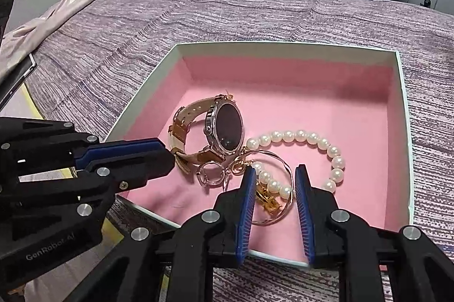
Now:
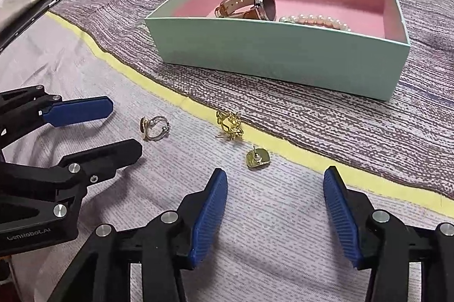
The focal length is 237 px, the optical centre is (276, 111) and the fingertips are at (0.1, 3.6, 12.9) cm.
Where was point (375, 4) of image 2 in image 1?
[378, 87]
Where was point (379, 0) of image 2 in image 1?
[383, 85]
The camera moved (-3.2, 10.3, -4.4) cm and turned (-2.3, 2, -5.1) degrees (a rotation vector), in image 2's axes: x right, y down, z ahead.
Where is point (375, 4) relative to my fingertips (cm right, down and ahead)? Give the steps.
In image 1: (378, 87)
Lens distortion: too large to triangulate
Depth by eye: about 22.8 cm
Right of the camera: about 11.1 cm
Down from the camera: about -12.0 cm
From the fingertips = (right, down, depth) - fingertips = (11.1, -12.0, 22.8) - (0.1, 3.6, 12.9) = (11.0, -15.6, 9.9) cm
Between the fingers? no
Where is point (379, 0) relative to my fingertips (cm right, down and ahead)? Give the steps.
In image 1: (383, 85)
Lens distortion: too large to triangulate
Depth by eye: about 22.3 cm
Right of the camera: about 11.4 cm
Down from the camera: about -12.3 cm
From the fingertips = (right, down, depth) - fingertips = (11.4, -12.3, 22.3) - (0.1, 3.6, 12.9) = (11.3, -15.9, 9.4) cm
Between the fingers? no
